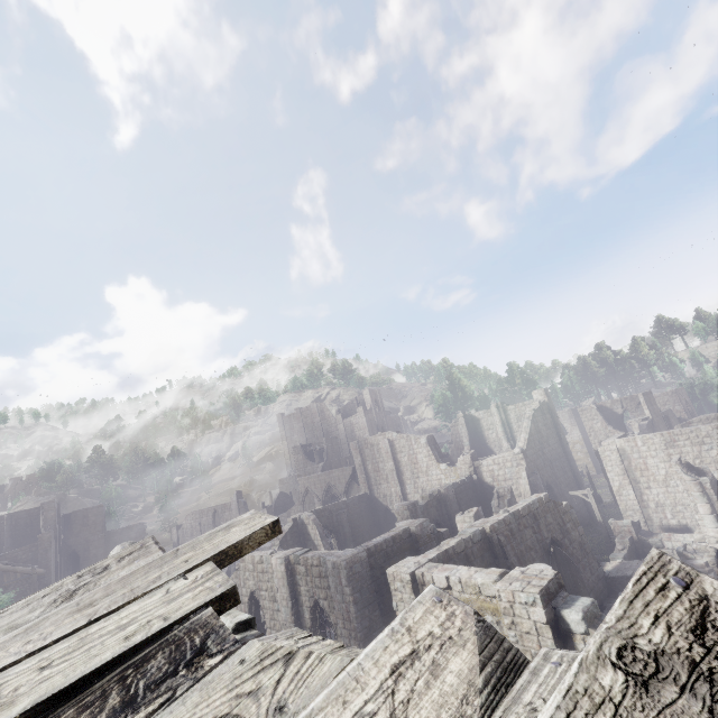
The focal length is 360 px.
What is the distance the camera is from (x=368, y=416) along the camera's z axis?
230 ft

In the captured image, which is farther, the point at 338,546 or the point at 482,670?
the point at 338,546

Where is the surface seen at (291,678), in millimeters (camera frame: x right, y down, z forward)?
(-305, 1436, 1615)

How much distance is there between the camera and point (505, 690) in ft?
4.77

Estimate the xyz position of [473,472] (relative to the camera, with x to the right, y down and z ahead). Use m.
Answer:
(10.39, 10.29, 32.44)

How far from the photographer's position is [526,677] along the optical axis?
1.38m

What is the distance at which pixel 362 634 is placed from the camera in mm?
14453

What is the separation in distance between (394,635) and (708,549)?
2478cm

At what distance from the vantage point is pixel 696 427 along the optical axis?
939 inches

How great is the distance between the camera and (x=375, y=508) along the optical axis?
137 ft

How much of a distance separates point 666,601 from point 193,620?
8.02 ft

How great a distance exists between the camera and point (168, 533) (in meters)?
77.4

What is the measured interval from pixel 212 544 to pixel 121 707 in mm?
1420

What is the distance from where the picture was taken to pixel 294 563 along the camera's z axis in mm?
18266

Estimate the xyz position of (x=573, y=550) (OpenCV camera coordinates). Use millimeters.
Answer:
(11389, 10140, 19031)

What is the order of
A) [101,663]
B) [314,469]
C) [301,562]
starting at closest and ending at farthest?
[101,663]
[301,562]
[314,469]

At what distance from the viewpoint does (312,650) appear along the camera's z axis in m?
1.74

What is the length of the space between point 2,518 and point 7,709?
72.1 meters

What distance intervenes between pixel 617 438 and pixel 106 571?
34848mm

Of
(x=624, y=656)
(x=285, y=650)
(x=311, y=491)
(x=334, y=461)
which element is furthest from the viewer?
(x=334, y=461)

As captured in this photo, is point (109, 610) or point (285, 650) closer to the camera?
point (285, 650)

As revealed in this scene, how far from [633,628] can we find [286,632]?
1.69m
